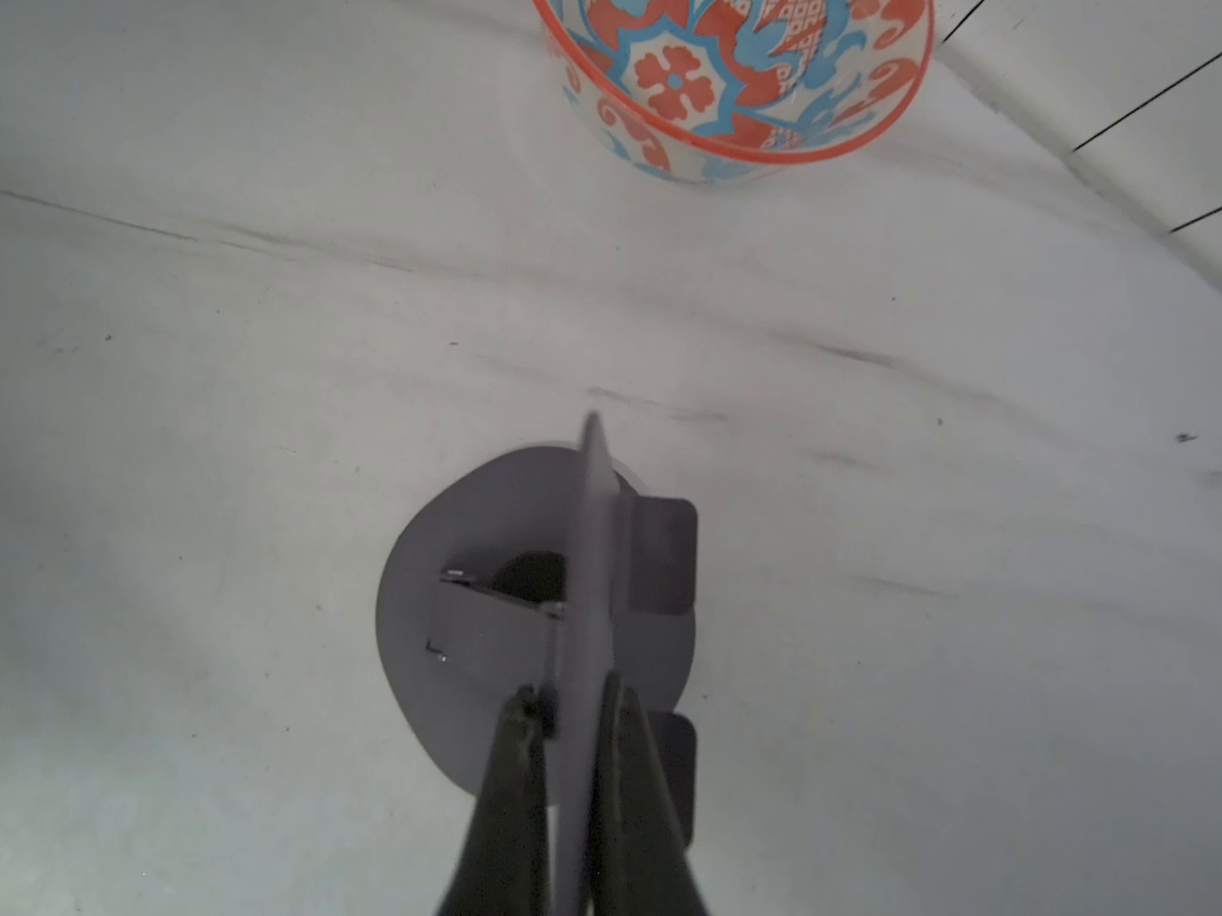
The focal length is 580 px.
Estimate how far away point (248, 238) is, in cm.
16.7
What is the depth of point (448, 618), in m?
0.146
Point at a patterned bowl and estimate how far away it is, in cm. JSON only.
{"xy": [736, 14], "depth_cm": 20.0}
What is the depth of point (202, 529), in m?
0.149
